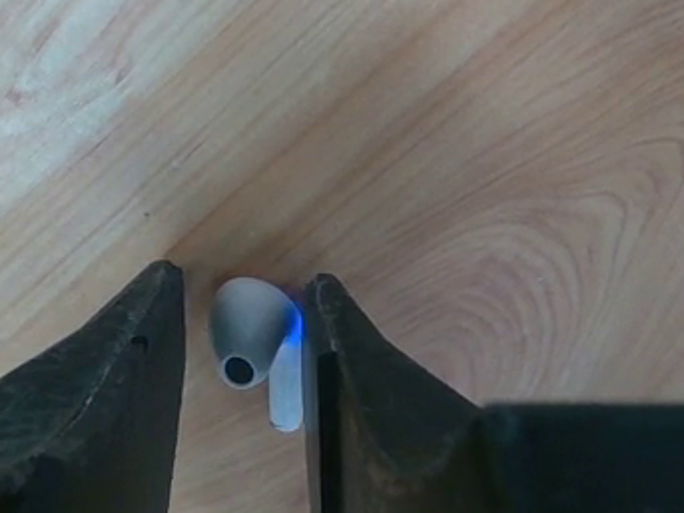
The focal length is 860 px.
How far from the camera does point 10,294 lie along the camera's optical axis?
0.15 meters

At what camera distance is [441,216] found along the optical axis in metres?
0.15

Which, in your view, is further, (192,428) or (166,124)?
(192,428)

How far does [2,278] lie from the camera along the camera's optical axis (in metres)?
0.15

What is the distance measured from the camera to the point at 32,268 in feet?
0.48

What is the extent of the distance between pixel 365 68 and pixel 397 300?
0.139 ft

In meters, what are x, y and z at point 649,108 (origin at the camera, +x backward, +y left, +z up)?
(-0.147, -0.052, 0.025)

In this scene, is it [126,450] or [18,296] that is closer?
[126,450]

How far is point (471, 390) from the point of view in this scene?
165 millimetres

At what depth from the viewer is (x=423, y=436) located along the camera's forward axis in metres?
0.08

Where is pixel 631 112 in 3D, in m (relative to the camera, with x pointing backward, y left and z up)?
(-0.147, -0.049, 0.024)

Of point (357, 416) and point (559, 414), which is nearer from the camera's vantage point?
point (559, 414)

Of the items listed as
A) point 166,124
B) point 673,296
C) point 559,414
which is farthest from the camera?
point 673,296

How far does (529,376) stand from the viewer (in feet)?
0.54

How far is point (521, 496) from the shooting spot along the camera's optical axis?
0.03m

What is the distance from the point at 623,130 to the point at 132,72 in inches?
3.28

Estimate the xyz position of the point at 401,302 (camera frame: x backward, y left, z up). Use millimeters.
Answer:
(-157, -10, -8)

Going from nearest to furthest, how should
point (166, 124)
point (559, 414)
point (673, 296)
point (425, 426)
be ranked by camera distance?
1. point (559, 414)
2. point (425, 426)
3. point (166, 124)
4. point (673, 296)

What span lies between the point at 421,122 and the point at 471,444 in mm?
110

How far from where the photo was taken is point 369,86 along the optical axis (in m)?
0.14

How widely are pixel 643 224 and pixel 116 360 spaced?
0.10 meters

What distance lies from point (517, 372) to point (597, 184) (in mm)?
38
